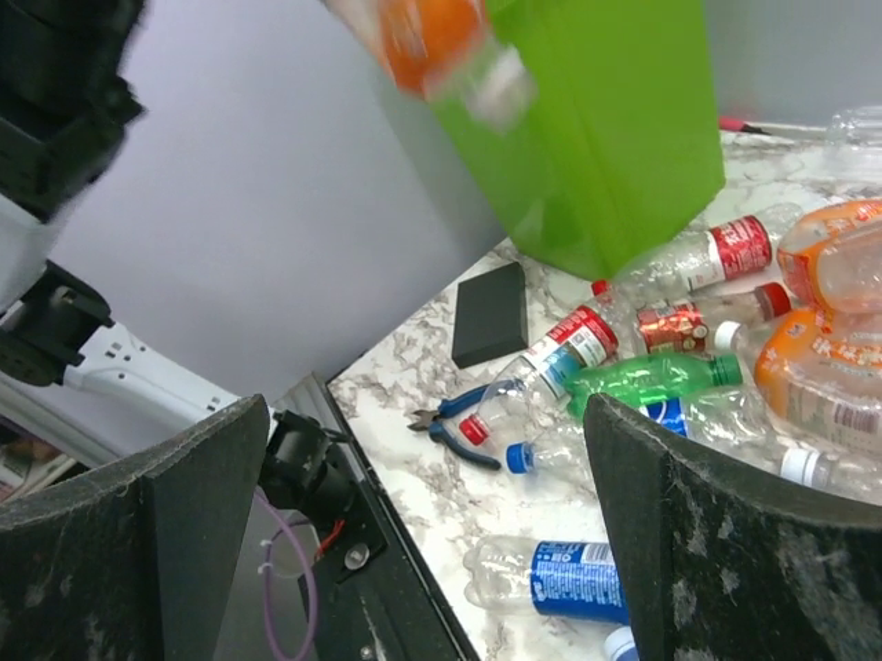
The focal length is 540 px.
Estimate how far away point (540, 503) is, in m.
0.531
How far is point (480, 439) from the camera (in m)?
0.588
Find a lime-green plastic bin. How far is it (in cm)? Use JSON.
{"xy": [611, 164], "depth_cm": 58.3}
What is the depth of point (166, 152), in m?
0.673
